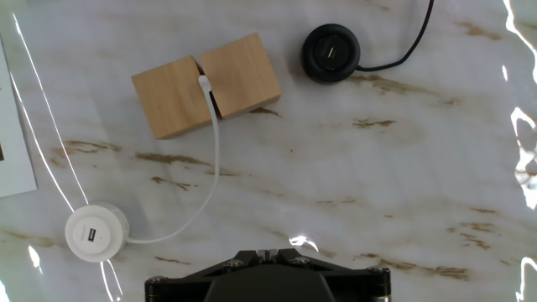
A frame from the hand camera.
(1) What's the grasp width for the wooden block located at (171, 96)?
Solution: 5.5 cm.
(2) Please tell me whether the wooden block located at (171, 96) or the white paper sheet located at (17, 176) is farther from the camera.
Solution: The white paper sheet.
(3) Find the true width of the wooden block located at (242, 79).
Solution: 5.7 cm.
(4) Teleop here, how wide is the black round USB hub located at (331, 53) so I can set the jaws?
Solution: 5.8 cm.
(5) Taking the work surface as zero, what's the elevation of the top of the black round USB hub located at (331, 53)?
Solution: 2.2 cm.
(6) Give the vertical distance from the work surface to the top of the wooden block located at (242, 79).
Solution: 5.6 cm.
